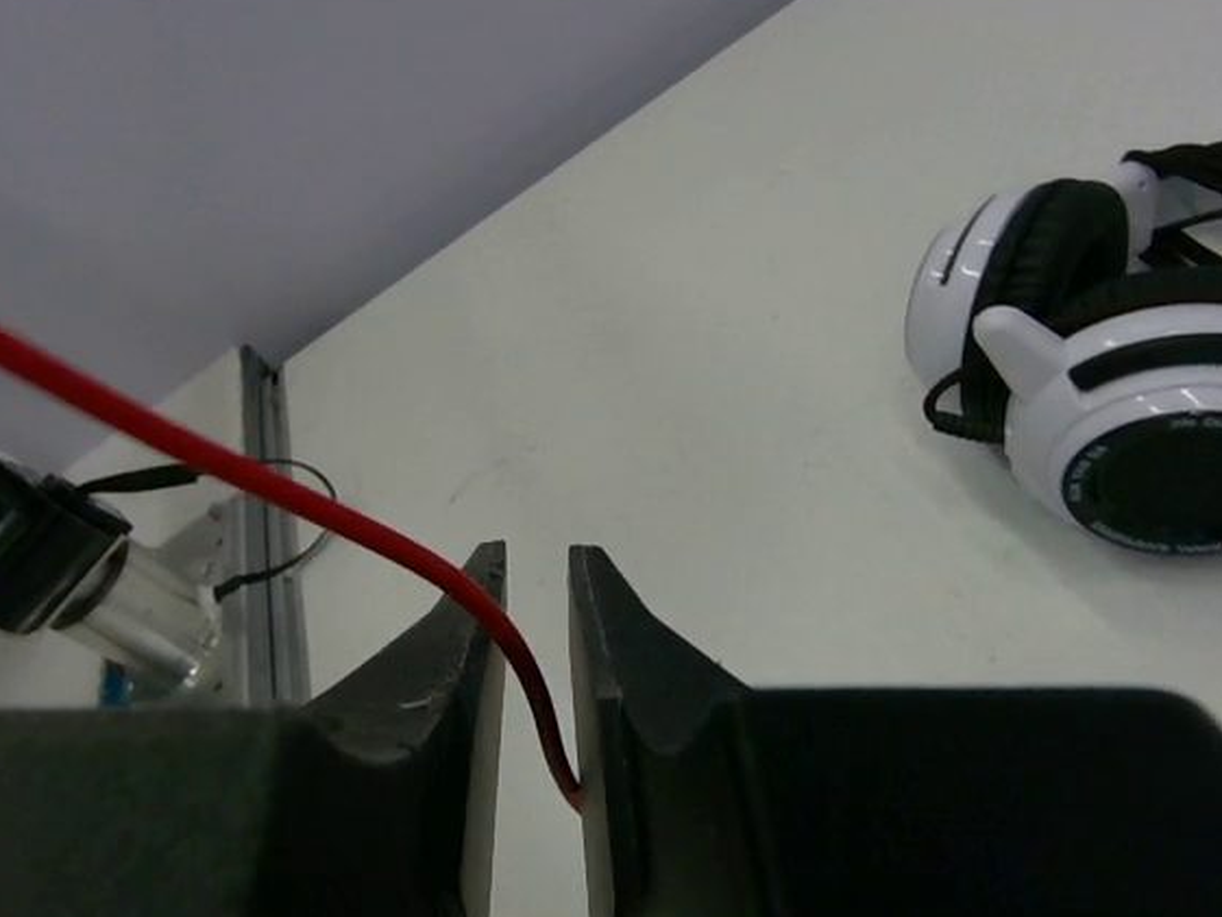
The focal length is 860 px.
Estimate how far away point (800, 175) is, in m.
0.522
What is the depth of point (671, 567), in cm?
39.9
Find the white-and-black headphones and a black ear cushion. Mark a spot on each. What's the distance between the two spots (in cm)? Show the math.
White-and-black headphones: pixel (1070, 312), depth ≈ 26.8 cm
Black ear cushion: pixel (1061, 247), depth ≈ 28.4 cm
Offset across the image ≈ 2.5 cm
Depth offset = 28.4 - 26.8 = 1.6 cm
Straight-line distance = √(offset across the image² + depth offset²) = √(2.5² + 1.6²) = 3.0 cm
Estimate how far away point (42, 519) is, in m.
0.429
